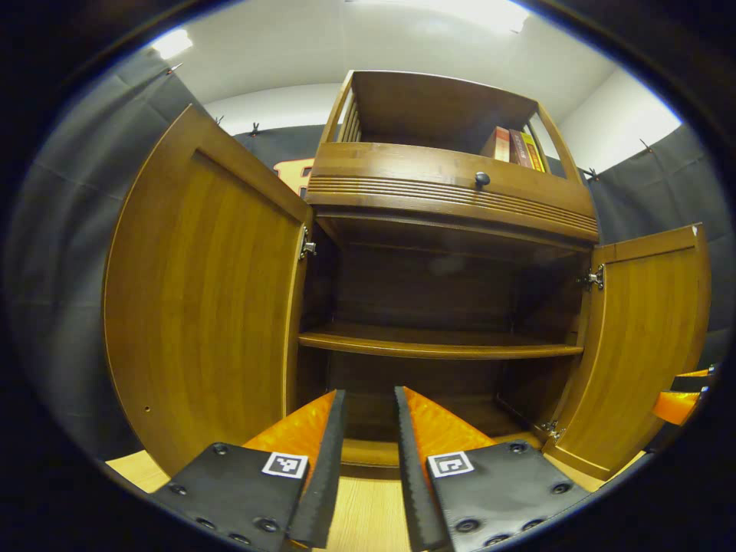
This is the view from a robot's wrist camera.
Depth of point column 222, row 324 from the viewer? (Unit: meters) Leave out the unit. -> 0.199
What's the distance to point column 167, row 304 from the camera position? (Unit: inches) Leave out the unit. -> 5.2
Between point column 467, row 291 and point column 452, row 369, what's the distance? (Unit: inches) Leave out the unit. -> 10.8
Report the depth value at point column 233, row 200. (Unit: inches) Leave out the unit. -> 7.7
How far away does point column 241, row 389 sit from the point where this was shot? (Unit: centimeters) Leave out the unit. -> 22.3
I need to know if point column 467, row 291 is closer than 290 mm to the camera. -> no
